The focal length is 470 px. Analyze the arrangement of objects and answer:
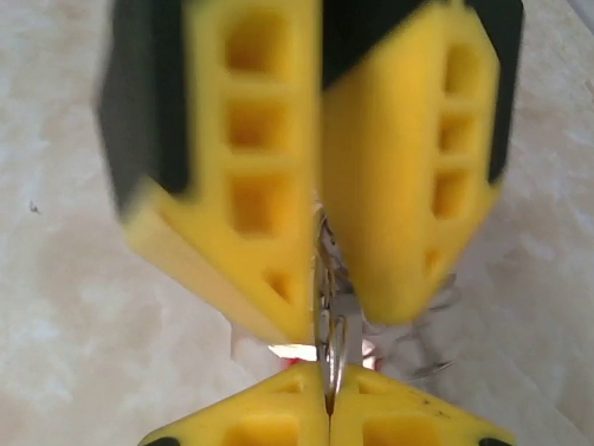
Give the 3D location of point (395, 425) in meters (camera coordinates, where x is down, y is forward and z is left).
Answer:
(0.031, 0.071, -0.015)

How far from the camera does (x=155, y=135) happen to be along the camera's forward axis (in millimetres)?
62

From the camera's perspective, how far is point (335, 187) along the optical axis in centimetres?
11.3

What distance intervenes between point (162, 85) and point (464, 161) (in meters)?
0.058

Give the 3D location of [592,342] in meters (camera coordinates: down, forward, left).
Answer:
(0.076, 0.282, -0.187)

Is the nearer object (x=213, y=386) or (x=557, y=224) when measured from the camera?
(x=213, y=386)

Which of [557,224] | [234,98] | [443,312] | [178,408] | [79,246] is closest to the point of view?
[234,98]

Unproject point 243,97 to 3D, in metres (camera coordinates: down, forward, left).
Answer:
(-0.018, 0.066, 0.007)

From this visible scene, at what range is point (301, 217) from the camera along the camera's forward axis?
7.4 cm

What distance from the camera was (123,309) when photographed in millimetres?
240

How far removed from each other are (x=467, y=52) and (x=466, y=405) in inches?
8.48

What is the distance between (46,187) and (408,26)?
240 mm

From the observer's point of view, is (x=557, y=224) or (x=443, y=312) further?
(x=557, y=224)

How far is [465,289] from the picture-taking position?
0.284m

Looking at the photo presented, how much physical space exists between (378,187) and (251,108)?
39 mm

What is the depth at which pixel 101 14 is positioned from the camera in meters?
0.343

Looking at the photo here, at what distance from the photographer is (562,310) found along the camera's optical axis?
290 mm

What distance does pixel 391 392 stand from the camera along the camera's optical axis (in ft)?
0.252

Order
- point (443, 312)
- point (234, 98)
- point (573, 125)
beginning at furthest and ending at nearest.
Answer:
point (573, 125) > point (443, 312) > point (234, 98)

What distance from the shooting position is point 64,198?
0.265 metres

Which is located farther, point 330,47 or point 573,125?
point 573,125

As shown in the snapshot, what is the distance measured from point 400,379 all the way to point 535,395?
82 mm

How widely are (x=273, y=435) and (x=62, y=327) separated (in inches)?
7.54
